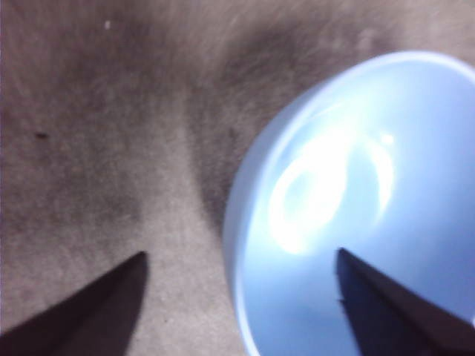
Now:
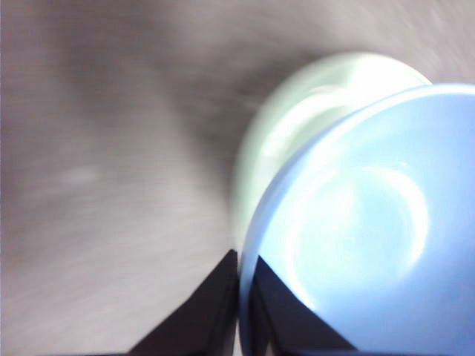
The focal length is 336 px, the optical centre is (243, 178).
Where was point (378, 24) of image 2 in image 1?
out of view
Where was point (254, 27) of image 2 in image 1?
out of view
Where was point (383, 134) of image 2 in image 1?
out of view
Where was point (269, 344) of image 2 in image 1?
on the gripper
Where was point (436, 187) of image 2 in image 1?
out of view
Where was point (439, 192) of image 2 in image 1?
out of view
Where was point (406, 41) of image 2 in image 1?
out of view
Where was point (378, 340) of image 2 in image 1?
out of view
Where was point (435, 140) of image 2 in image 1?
out of view
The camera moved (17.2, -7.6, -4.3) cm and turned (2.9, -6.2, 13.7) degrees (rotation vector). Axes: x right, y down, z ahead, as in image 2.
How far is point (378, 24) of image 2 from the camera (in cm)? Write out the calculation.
Match in image 1: out of view, so can't triangulate
Estimated depth ≈ 27.2 cm
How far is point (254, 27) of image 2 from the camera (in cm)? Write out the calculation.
Match in image 1: out of view, so can't triangulate
Estimated depth ≈ 24.0 cm
